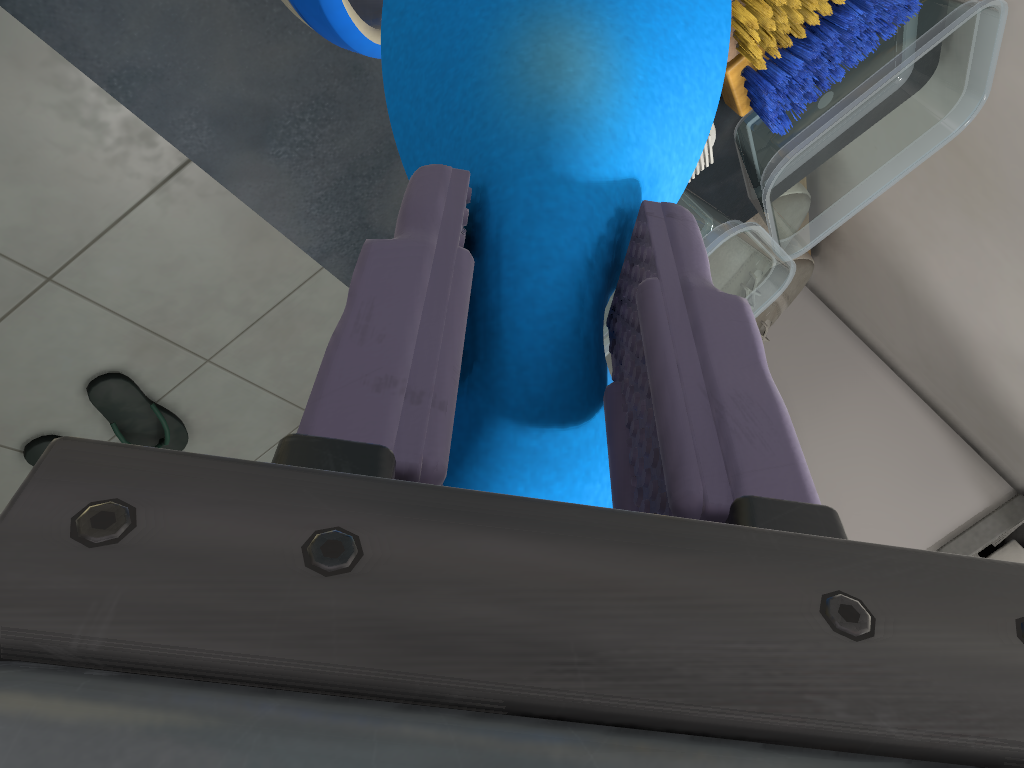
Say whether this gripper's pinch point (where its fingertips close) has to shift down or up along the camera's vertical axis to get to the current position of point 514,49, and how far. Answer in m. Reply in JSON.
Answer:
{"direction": "up", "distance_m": 0.039}

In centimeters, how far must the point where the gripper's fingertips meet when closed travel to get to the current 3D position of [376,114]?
22.0

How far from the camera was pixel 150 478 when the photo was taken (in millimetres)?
64

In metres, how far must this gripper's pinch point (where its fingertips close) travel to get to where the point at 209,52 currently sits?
0.201

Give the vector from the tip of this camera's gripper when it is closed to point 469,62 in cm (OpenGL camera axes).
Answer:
(-1.5, 3.8, -0.3)

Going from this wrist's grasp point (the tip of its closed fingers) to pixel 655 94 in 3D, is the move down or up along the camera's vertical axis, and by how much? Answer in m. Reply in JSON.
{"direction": "up", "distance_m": 0.030}

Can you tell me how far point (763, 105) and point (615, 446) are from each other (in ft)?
1.186

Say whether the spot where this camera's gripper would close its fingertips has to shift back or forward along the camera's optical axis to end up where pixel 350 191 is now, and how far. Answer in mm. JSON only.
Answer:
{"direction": "forward", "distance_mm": 213}

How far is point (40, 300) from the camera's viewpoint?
42.39 inches

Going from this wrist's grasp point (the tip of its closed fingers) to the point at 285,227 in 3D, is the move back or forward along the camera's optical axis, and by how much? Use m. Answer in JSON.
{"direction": "forward", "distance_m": 0.210}

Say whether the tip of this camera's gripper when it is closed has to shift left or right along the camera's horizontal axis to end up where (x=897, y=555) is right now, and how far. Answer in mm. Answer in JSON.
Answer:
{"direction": "right", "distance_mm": 29}

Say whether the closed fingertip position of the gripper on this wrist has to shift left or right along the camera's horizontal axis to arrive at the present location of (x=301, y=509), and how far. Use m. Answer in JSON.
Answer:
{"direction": "left", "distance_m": 0.024}

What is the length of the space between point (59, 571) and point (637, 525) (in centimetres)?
4.6

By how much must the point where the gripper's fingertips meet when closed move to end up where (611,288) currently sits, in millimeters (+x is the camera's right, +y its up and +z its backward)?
(14, -7, -4)

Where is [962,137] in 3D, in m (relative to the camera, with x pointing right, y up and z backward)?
(0.348, 0.190, -0.597)

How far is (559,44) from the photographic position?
0.488ft

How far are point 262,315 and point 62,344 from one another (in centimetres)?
30.0

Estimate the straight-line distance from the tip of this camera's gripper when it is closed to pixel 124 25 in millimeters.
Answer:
201

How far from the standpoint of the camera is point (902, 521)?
1.025 m

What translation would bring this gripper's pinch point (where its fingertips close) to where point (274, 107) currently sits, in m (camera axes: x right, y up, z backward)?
(-0.102, 0.085, -0.162)
